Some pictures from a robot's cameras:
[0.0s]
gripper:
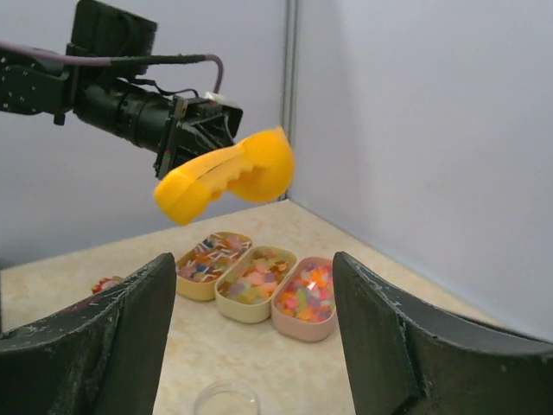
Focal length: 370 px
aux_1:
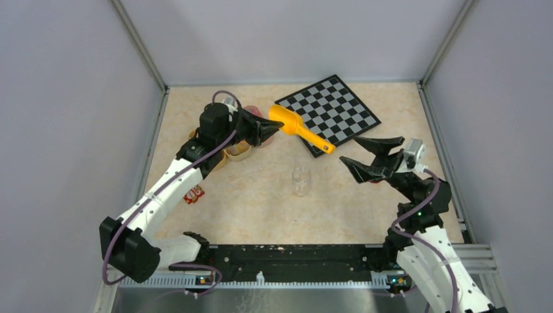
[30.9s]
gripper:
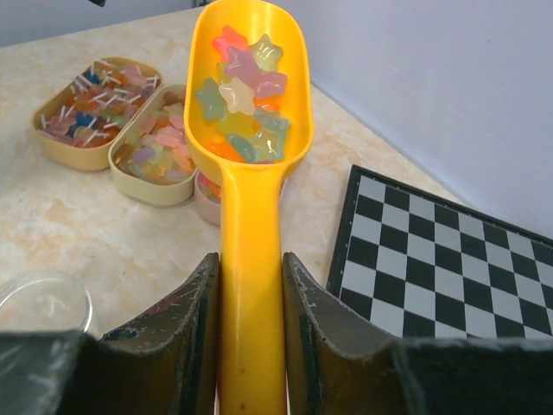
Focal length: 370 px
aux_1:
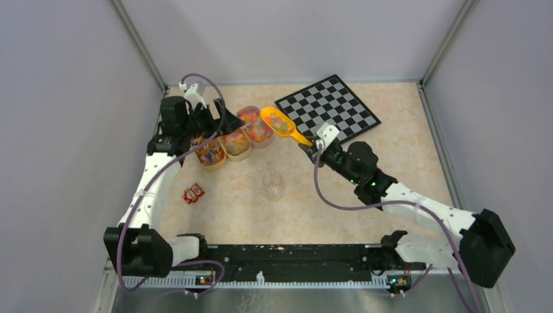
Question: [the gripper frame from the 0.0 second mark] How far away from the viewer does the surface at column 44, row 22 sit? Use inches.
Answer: The photo places the surface at column 44, row 22 at a depth of 26.0 inches.

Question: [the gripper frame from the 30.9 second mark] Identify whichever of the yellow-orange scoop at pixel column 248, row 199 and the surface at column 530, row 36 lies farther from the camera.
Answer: Of the yellow-orange scoop at pixel column 248, row 199 and the surface at column 530, row 36, the one farther from the camera is the surface at column 530, row 36.

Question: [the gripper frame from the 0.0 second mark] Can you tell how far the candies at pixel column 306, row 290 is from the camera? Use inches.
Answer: Along the camera's viewing axis, the candies at pixel column 306, row 290 are 25.8 inches out.

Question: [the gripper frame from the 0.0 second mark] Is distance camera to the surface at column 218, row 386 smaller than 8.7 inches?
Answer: no

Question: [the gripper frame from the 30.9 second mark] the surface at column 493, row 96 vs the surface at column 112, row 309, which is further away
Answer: Of the surface at column 493, row 96 and the surface at column 112, row 309, the one with the larger depth is the surface at column 493, row 96.

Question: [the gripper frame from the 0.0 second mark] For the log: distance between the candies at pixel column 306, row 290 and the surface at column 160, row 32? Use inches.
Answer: A string stretched from the candies at pixel column 306, row 290 to the surface at column 160, row 32 would measure 23.9 inches.

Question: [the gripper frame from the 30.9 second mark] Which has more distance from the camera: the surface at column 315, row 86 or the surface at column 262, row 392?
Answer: Depth comparison of the surface at column 262, row 392 and the surface at column 315, row 86: the farther is the surface at column 315, row 86.

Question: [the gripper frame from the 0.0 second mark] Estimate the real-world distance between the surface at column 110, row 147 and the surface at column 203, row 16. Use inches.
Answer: The real-world distance between the surface at column 110, row 147 and the surface at column 203, row 16 is approximately 14.0 inches.

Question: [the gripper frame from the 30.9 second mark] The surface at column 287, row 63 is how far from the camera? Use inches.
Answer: The distance from the camera to the surface at column 287, row 63 comes out to 7.7 inches.

